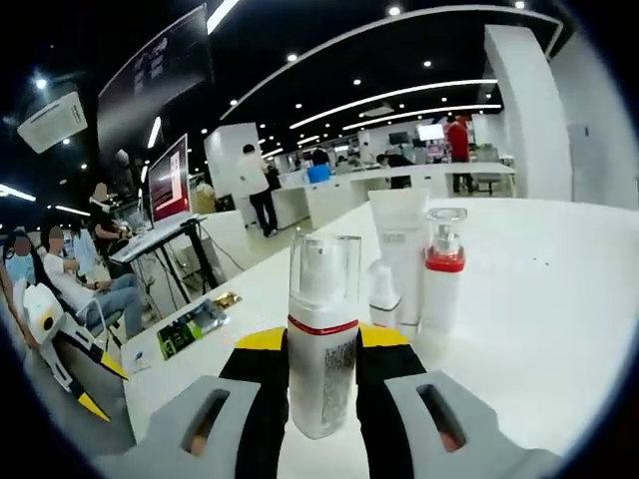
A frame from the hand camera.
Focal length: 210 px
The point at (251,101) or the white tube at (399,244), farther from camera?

The point at (251,101).

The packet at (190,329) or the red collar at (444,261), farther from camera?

The packet.

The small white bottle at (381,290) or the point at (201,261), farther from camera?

The point at (201,261).

